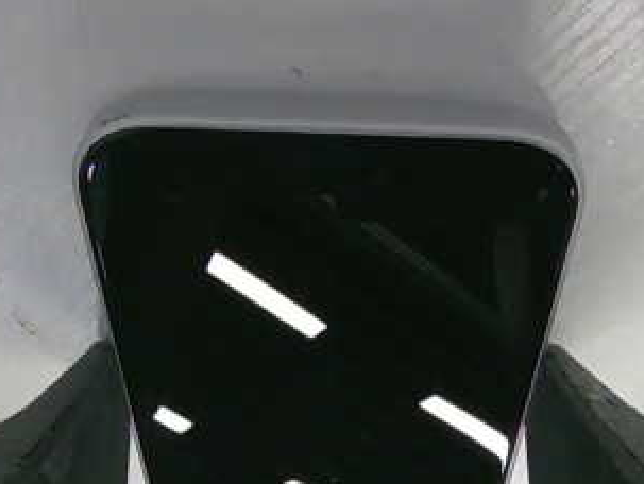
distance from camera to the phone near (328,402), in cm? 14.3 centimetres.
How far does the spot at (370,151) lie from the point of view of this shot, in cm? 11.3 centimetres.
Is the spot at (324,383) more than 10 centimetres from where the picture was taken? Yes.
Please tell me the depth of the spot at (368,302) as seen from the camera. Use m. 0.129 metres.
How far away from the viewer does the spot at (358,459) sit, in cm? 15.3 centimetres.
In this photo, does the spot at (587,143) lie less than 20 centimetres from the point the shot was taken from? Yes.
